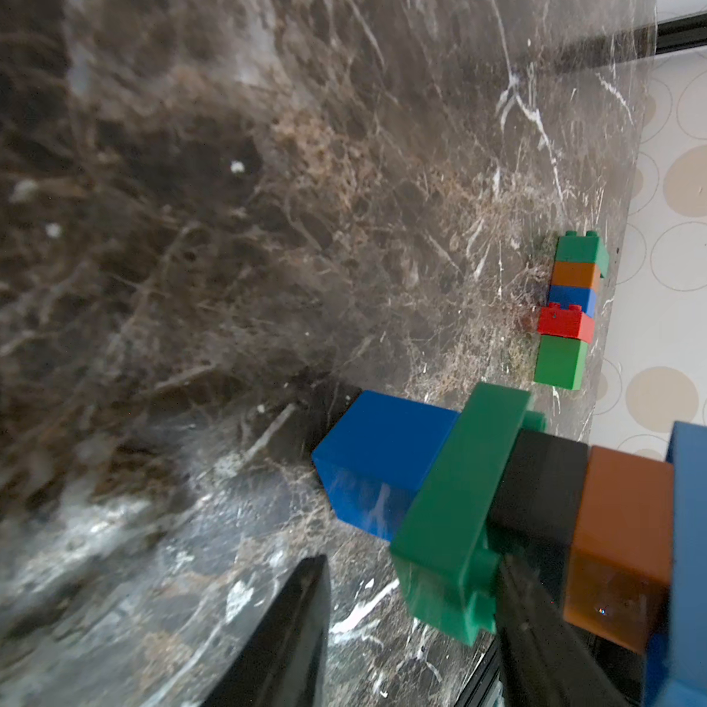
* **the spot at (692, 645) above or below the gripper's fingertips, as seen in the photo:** below
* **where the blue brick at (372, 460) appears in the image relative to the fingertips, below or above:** above
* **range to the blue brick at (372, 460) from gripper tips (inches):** 1.4
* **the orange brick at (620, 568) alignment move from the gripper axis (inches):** right: 1.8 and up: 0.4
